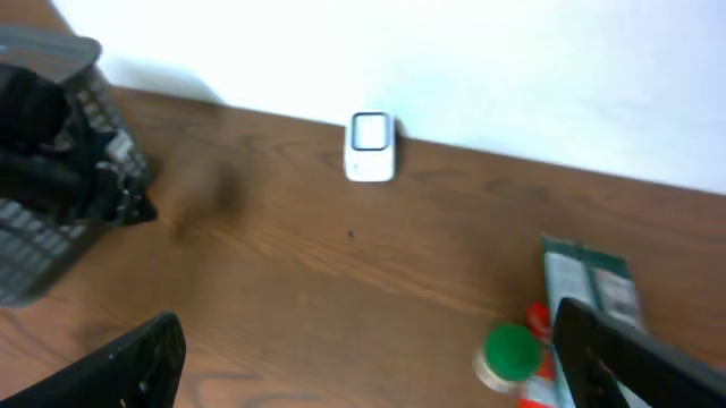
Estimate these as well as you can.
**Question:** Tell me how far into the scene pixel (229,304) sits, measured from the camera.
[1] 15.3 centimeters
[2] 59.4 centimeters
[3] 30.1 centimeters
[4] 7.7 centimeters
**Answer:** [2]

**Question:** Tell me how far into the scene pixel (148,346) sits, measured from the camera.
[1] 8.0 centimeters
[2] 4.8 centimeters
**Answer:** [1]

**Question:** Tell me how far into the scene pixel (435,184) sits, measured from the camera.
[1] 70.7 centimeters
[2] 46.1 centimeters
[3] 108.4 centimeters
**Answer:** [1]

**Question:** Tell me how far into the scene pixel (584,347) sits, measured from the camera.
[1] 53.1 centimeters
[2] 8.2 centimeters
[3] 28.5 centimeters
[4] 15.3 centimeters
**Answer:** [2]

